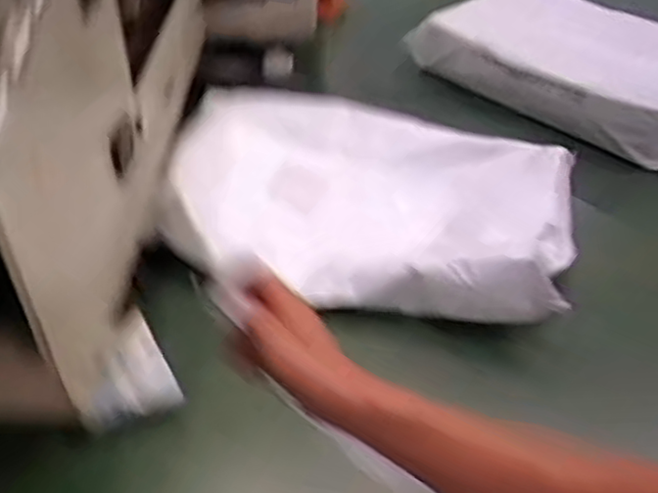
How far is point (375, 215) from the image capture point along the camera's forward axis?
142.3 cm

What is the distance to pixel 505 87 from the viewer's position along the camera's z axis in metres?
1.899

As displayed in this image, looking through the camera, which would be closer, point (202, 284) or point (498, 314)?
point (498, 314)

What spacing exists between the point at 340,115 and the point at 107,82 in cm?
61.8

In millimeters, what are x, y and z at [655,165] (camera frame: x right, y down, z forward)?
(758, -188, 1692)

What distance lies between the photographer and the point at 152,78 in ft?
4.397

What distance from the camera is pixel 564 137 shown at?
1848mm

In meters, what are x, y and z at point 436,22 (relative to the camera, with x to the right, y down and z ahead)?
(0.297, -0.625, 1.993)

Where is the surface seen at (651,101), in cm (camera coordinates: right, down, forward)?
(87.0, -39.3, 196.5)

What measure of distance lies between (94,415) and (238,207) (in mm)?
499

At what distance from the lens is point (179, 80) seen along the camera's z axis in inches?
56.63

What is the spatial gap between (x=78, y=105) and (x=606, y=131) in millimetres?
1251

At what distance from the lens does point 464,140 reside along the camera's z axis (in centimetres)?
148.4

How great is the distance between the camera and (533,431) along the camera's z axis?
1.723ft

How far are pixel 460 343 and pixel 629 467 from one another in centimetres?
70.2

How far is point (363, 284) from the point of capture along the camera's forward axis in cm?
121.2

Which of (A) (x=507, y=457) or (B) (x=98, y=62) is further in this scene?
(B) (x=98, y=62)

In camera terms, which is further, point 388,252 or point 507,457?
point 388,252

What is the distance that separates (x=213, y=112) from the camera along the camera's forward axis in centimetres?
152.7

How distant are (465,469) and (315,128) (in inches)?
41.41

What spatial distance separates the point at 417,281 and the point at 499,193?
347 millimetres

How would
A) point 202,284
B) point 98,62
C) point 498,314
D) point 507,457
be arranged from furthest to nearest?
1. point 202,284
2. point 498,314
3. point 98,62
4. point 507,457

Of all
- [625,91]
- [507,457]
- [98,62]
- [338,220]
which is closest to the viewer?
[507,457]
